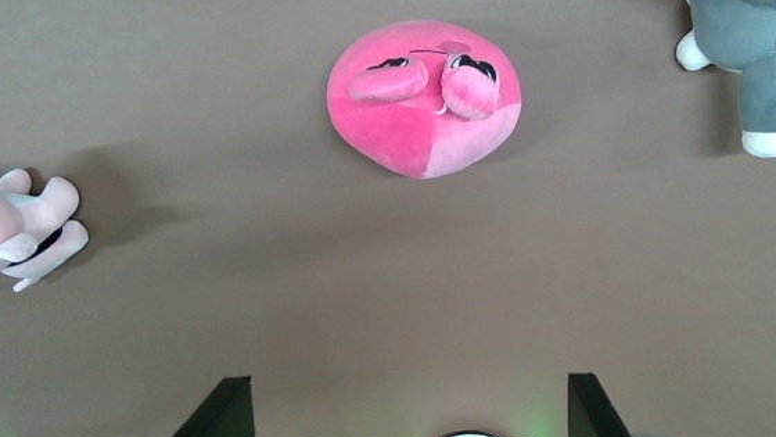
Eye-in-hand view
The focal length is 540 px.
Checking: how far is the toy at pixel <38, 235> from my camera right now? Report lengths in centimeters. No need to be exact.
Roughly 58cm
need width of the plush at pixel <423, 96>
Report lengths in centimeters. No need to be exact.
Roughly 18cm
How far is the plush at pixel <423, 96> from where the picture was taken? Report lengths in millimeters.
Roughly 444mm
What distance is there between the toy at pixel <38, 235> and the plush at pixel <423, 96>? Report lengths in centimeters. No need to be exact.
Roughly 46cm
